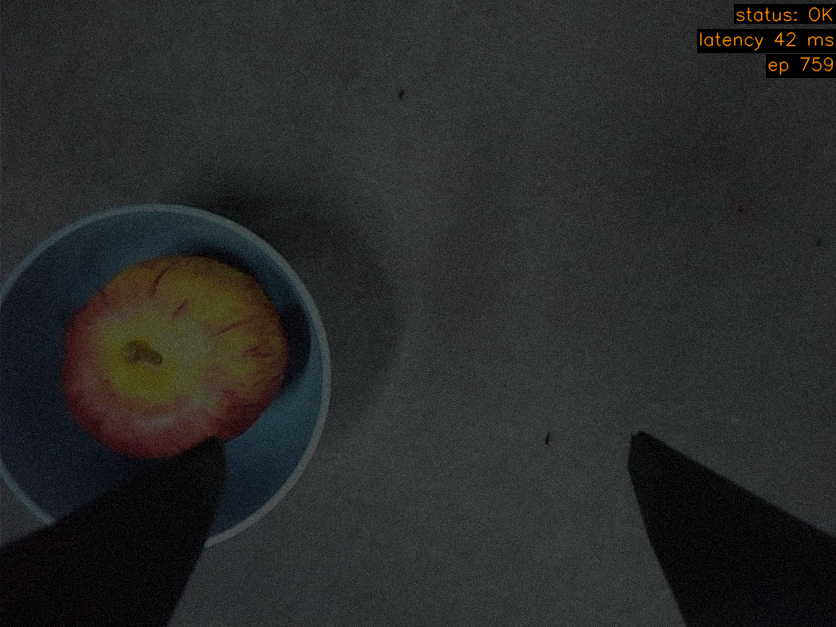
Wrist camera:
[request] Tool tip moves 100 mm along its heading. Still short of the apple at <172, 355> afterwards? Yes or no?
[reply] no
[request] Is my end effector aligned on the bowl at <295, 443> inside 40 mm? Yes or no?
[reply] no
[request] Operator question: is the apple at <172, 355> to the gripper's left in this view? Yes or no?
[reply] yes
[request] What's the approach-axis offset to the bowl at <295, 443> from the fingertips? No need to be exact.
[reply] 78 mm
